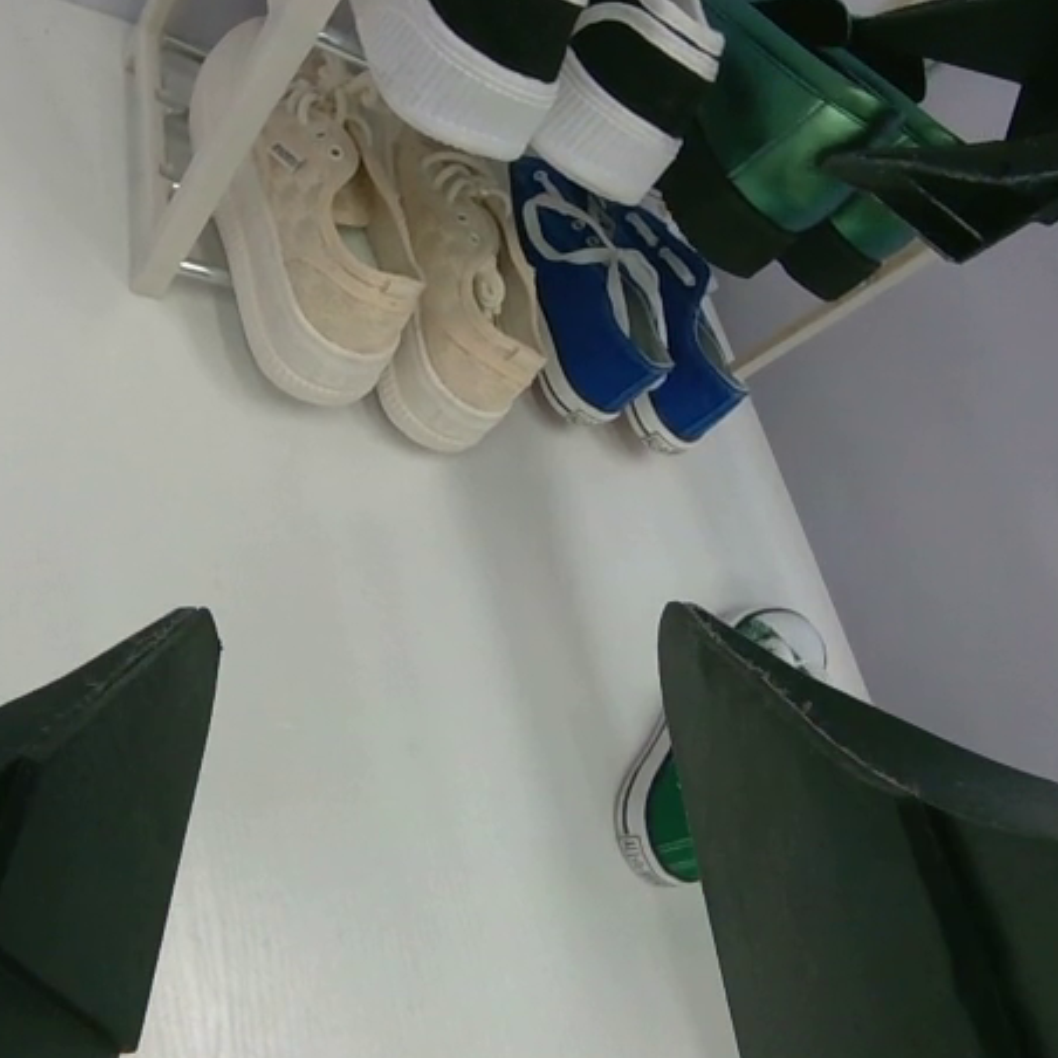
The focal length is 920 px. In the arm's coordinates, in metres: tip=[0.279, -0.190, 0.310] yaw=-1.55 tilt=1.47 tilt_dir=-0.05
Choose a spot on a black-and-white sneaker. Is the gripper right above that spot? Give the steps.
Black-and-white sneaker: pixel (466, 29)
Spot straight below the gripper: (16, 896)
Error right in the image: about 0.040 m
Error up in the image: about 0.277 m
Image right, in the arm's axes = (cos(yaw), sin(yaw)) = (cos(-1.55), sin(-1.55)) = (0.021, -1.000)
Image up, in the arm's axes = (-sin(yaw), cos(yaw)) = (1.000, 0.021)
Move = error right * image right + error up * image up = 0.040 * (0.021, -1.000) + 0.277 * (1.000, 0.021) = (0.278, -0.034) m
Goal = tip + move = (0.279, -0.190) + (0.278, -0.034) = (0.557, -0.224) m
Distance to move = sqrt(0.278^2 + (-0.034)^2) = 0.280 m
Lined up (within 0.02 m)? 0.280 >= 0.02, so no
